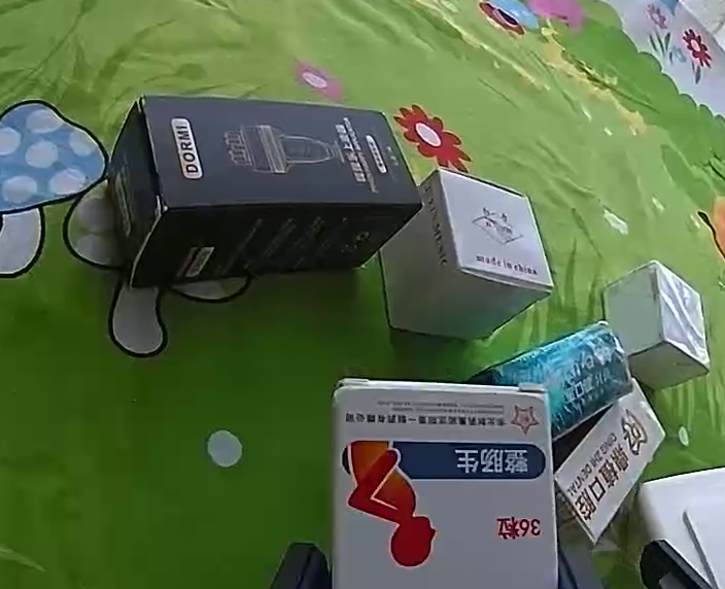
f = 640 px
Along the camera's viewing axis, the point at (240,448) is 6.6 in out.
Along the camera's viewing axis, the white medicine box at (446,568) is 3.8 in out.
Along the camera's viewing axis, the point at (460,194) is 8.0 in out.
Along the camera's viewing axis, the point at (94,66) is 7.9 in out.
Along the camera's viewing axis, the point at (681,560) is 7.3 in out.
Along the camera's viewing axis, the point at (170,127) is 6.1 in out.
